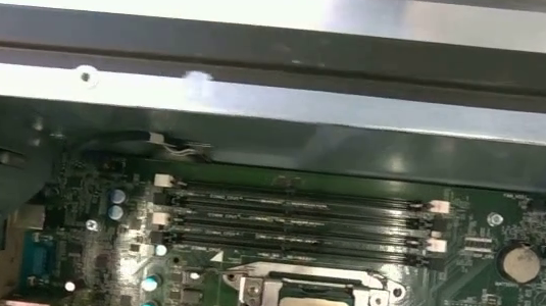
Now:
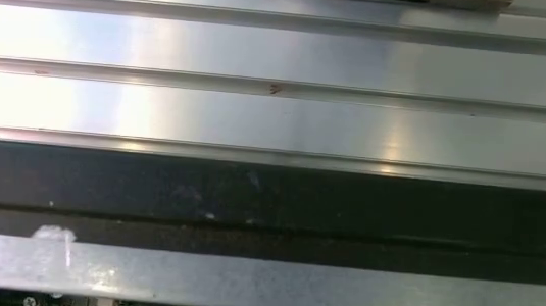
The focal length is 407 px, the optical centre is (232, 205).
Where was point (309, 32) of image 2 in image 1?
out of view
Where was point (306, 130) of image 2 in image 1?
hidden
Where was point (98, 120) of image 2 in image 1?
hidden
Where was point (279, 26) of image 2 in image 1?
out of view
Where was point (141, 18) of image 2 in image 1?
out of view
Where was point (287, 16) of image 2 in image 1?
out of view
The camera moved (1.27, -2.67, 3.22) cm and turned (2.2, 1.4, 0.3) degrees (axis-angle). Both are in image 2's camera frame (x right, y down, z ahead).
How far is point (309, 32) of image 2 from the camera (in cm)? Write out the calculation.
Match in image 1: out of view, so can't triangulate
Estimated depth ≈ 23.6 cm
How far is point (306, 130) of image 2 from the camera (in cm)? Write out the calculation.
Match in image 1: hidden, so can't triangulate
Estimated depth ≈ 23.2 cm
